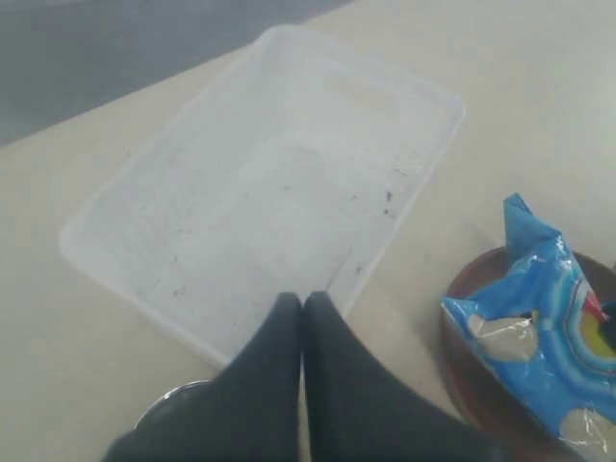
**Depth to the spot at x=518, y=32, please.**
roughly 49.1 cm

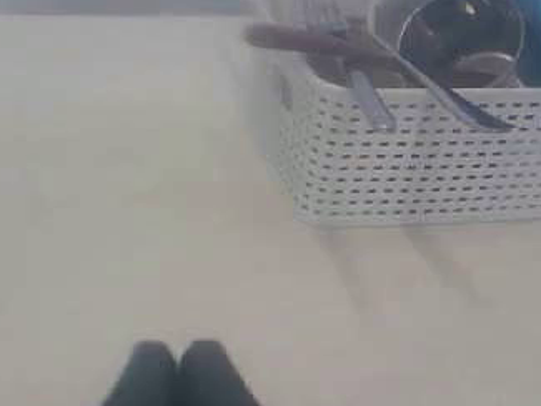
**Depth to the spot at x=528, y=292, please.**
roughly 44.7 cm

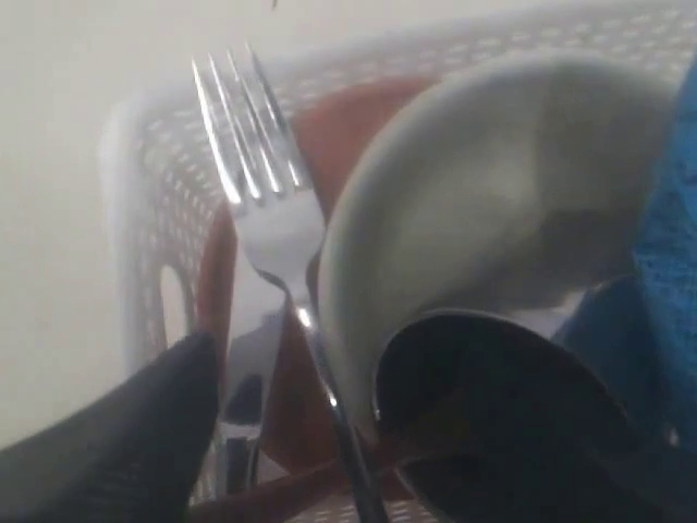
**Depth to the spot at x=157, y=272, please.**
roughly 16.4 cm

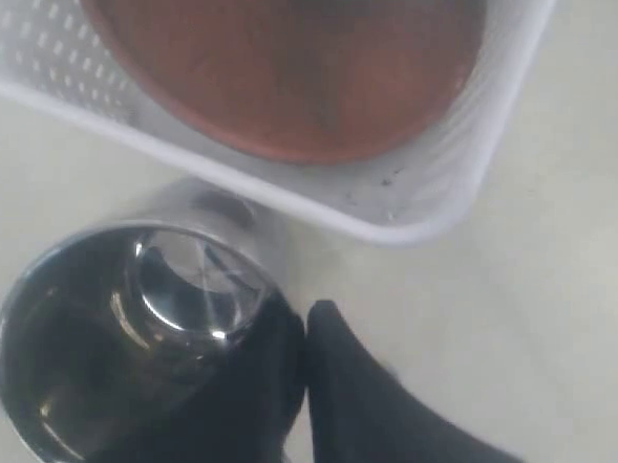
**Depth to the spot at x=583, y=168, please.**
roughly 21.0 cm

